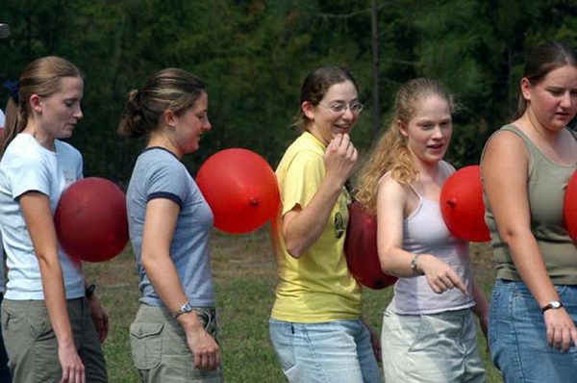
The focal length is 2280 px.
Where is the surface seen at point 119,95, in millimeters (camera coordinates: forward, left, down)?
(36124, 2677, -1518)

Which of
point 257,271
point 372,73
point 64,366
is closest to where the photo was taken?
point 64,366

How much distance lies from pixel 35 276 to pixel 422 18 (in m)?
23.5

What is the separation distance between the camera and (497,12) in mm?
34170

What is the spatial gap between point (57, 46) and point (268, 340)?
17.0 metres

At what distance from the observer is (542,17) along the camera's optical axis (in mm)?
35208

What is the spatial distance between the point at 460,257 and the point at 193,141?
3.53ft

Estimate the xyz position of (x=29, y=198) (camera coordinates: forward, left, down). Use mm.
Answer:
(7924, 902, 25)

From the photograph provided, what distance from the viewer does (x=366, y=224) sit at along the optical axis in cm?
834

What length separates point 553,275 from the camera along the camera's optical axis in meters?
7.36

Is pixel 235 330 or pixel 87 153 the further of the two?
pixel 87 153

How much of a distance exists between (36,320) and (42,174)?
518 millimetres

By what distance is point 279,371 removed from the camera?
1516cm

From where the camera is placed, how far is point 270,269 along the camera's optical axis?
1109 inches

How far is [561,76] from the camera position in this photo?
292 inches

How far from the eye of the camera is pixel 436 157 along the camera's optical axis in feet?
27.3

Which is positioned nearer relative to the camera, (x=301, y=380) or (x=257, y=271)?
(x=301, y=380)

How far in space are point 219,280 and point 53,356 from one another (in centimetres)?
1757

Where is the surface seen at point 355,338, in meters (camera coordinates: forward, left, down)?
(8.42, -0.25, 0.54)

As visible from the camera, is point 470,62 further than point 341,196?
Yes

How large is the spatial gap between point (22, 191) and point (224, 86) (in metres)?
29.9

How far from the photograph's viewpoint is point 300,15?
33437mm

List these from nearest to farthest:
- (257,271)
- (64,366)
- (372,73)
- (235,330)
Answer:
(64,366) < (235,330) < (257,271) < (372,73)
